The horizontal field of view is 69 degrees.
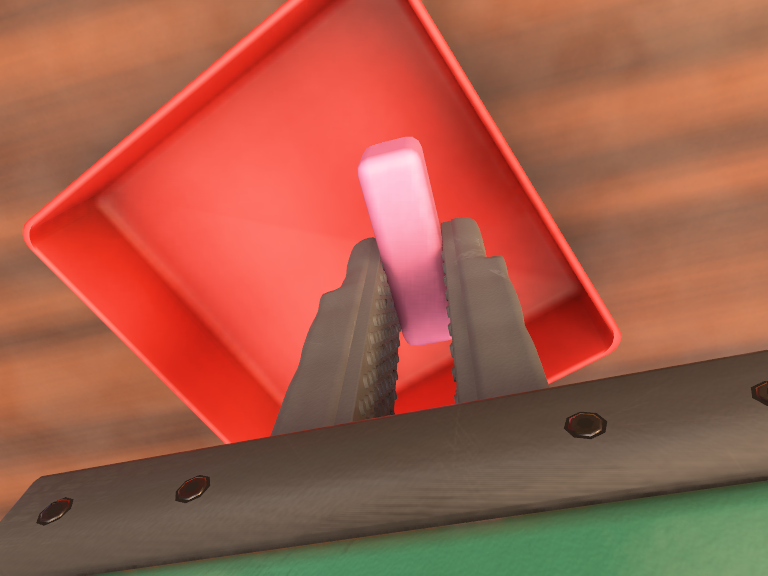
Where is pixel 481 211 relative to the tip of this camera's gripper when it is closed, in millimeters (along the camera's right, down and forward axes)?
(29, -23, 50)

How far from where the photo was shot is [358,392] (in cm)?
10.5

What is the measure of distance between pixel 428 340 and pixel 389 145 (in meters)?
0.059

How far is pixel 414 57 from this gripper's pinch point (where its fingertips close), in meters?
0.082

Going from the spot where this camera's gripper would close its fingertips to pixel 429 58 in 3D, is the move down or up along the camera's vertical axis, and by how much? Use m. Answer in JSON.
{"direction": "up", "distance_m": 0.078}

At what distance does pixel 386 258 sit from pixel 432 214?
0.059 ft

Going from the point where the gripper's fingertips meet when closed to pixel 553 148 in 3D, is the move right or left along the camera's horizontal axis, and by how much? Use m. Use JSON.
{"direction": "right", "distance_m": 0.056}

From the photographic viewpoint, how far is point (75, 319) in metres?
0.274

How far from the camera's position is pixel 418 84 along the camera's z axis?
216mm

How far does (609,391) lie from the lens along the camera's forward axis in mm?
70

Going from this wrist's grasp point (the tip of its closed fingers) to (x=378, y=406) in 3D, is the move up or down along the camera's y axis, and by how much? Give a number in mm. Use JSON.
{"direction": "down", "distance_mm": 34}

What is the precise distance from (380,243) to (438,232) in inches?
0.66

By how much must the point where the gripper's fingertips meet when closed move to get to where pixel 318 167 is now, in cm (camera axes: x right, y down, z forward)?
(-3.9, -4.1, 4.7)

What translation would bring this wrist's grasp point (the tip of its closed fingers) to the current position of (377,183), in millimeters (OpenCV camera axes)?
(-14, -19, -35)

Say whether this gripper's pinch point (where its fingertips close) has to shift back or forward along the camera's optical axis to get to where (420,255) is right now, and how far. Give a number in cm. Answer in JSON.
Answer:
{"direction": "back", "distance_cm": 2.7}

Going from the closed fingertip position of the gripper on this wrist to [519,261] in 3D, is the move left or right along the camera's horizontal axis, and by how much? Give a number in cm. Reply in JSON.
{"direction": "right", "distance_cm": 4.7}

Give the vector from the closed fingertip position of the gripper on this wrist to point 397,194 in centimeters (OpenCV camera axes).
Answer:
(-0.8, -1.7, -3.4)

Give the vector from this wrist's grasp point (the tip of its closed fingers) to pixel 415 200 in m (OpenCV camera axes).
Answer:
(-0.004, -0.015, -0.033)

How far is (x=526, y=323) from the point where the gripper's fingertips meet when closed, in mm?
89

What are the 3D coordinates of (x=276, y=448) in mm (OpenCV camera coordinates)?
(-15, 22, 77)
